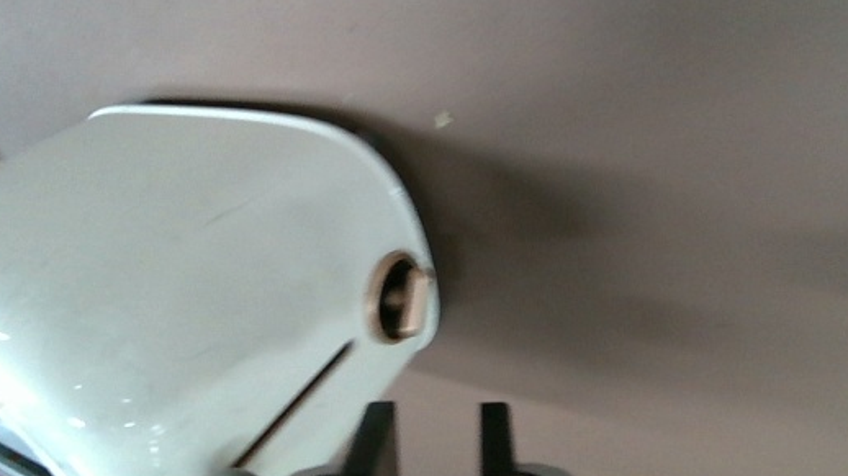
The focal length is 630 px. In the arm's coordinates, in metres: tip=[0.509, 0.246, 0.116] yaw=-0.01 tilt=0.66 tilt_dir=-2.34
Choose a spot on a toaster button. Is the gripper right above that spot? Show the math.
Toaster button: pixel (401, 301)
Where the gripper would land: (603, 189)
Gap right in the picture ≈ -0.068 m
Gap up in the picture ≈ -0.049 m
Picture right, in the arm's axes = (cos(yaw), sin(yaw)) = (cos(-0.01), sin(-0.01)) = (1.000, -0.010)
Picture up, in the arm's axes = (-sin(yaw), cos(yaw)) = (0.010, 1.000)
Move = gap right × picture right + gap up × picture up = -0.068 × (1.000, -0.010) + (-0.049) × (0.010, 1.000) = (-0.068, -0.048) m
Target = tip + move = (0.509, 0.246) + (-0.068, -0.048) = (0.441, 0.198) m
Distance to move = √((-0.068)² + (-0.048)²) = 0.083 m
Lined up (within 0.02 m)? 0.083 ≥ 0.02, so no
